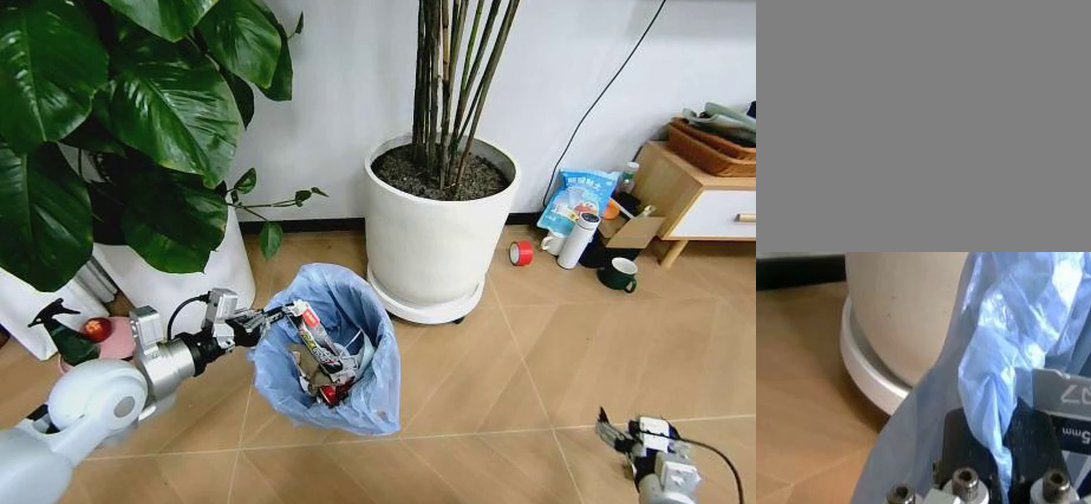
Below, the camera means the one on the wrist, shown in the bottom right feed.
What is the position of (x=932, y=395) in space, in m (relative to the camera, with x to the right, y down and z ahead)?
(0.004, 0.006, 0.137)

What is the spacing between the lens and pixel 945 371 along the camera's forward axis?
0.132m

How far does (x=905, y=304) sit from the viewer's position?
1.656 ft

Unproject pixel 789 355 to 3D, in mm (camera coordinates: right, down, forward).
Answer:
(-286, -37, 735)

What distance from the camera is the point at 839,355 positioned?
77.4 cm

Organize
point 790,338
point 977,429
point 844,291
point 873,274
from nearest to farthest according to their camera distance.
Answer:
point 977,429
point 873,274
point 790,338
point 844,291

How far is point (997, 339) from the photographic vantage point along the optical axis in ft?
0.341

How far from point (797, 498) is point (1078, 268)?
53.3 centimetres

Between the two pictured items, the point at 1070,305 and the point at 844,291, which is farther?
the point at 844,291

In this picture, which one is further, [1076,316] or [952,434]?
[1076,316]

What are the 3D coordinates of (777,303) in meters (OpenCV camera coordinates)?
(-0.349, -0.133, 0.825)

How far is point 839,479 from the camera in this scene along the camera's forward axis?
0.581 metres

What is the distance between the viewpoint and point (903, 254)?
0.473 metres

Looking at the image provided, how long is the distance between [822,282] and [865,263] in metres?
0.432

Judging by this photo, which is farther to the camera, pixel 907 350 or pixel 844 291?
pixel 844 291

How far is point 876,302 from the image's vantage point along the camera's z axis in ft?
1.759

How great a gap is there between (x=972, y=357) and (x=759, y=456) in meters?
0.569

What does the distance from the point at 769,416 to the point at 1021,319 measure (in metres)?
0.616

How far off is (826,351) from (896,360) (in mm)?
270

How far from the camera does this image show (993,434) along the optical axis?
96 mm

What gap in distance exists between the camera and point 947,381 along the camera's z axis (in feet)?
0.427

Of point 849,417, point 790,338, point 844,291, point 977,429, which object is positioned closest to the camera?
point 977,429
